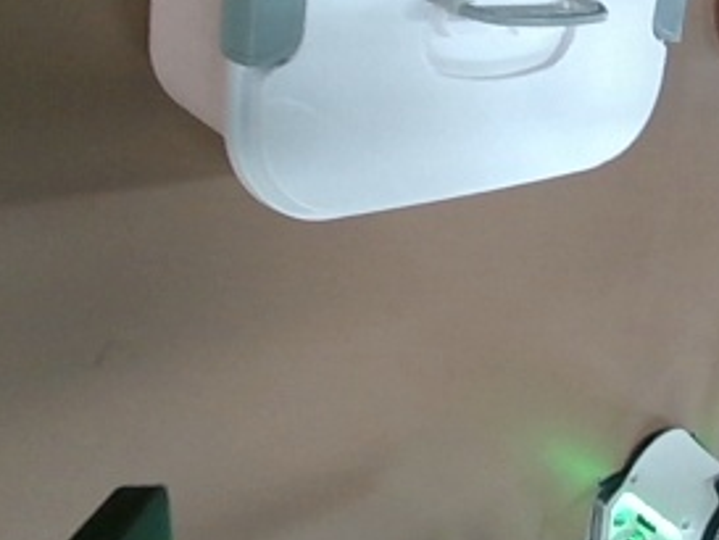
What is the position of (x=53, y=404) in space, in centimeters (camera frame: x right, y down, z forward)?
(-18.0, 7.9, 66.7)

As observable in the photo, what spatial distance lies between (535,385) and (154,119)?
1.646 ft

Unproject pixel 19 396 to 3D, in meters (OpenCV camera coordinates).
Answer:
(-0.195, 0.072, 0.651)

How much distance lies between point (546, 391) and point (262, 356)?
354 millimetres

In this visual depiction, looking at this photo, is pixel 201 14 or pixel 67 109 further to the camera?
pixel 67 109

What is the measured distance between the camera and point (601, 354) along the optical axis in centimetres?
103.6

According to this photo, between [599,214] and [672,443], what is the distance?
1.208ft

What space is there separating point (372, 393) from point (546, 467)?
0.293 m

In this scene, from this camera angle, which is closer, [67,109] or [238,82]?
[238,82]

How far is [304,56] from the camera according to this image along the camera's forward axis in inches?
19.09

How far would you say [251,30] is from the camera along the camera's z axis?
0.462 metres

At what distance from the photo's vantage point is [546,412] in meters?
1.011

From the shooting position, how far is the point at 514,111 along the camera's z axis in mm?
590

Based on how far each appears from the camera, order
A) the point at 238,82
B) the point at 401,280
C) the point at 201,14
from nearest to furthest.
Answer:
1. the point at 238,82
2. the point at 201,14
3. the point at 401,280

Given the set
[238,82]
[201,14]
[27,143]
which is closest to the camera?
[238,82]

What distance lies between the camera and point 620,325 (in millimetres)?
1039

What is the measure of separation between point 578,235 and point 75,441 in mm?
473

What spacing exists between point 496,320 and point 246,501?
0.854ft

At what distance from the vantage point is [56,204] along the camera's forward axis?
616 mm

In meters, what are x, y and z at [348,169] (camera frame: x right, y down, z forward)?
(-0.004, -0.052, 0.530)

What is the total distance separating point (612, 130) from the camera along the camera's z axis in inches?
25.72

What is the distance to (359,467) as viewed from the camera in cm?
86.7

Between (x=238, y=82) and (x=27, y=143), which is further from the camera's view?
(x=27, y=143)
